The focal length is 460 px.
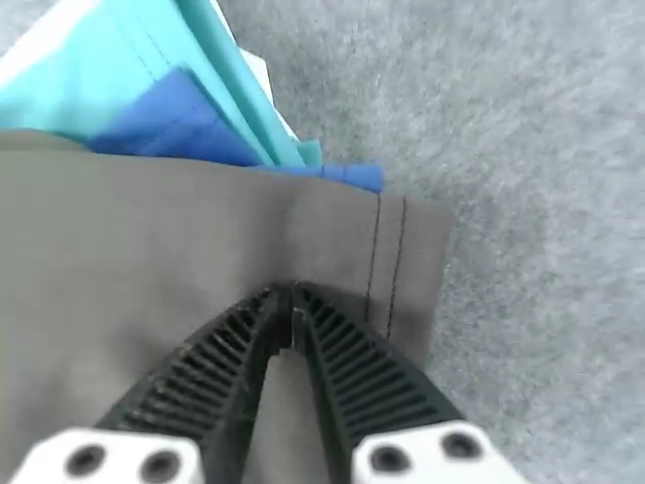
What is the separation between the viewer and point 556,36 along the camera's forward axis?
0.17 meters

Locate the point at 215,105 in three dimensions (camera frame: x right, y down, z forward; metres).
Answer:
(-0.028, -0.037, 0.127)

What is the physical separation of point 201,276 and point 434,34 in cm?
12.3

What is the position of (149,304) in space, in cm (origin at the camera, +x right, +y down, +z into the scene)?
(-4.5, 1.8, 12.4)

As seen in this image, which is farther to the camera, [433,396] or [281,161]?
[281,161]

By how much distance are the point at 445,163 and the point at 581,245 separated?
6.2 cm

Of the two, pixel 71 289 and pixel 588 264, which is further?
pixel 588 264

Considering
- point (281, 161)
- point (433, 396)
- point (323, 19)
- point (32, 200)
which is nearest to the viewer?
point (433, 396)

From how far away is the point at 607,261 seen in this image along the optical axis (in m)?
0.18

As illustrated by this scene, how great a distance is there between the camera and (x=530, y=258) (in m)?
0.18

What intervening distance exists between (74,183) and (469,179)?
0.14 meters

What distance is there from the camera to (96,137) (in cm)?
13.5

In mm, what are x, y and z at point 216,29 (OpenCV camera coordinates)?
(-28, -57, 126)

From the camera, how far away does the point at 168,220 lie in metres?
0.12

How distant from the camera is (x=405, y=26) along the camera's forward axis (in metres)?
0.17

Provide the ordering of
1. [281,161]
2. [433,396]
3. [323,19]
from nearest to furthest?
[433,396]
[281,161]
[323,19]

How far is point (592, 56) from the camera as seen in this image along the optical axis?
171 mm

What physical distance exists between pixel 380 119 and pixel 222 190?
0.08m

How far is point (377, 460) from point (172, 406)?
0.130ft

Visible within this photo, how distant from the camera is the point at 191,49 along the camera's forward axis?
12.1cm

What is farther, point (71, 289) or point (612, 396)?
point (612, 396)

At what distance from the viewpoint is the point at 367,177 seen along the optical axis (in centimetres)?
12.7
